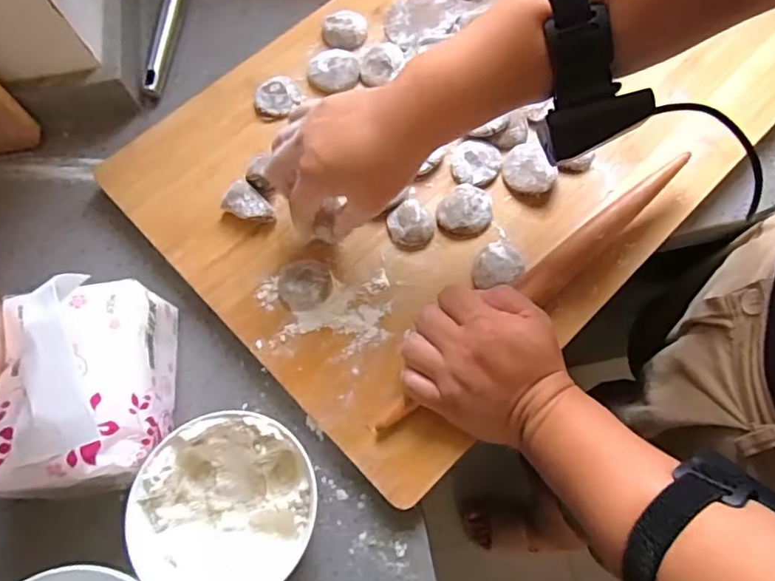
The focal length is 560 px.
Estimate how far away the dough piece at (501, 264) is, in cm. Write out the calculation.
Edge pixels: (472, 267), (525, 267)
Physical span ≈ 4.1 cm
Span in the image = 525 − 472 = 53 px
Depth = focal length × physical span / span in the image = 560 × 4.1 / 53 = 43.3 cm
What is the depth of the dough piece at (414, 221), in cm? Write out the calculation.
Edge pixels: (392, 209), (427, 244)
Physical span ≈ 3.9 cm
Span in the image = √((427 − 392)² + (244 − 209)²) = 49 px
Depth = focal length × physical span / span in the image = 560 × 3.9 / 49 = 44.6 cm
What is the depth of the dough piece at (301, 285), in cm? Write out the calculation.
Edge pixels: (276, 283), (333, 283)
Physical span ≈ 4.3 cm
Span in the image = 333 − 276 = 57 px
Depth = focal length × physical span / span in the image = 560 × 4.3 / 57 = 42.2 cm
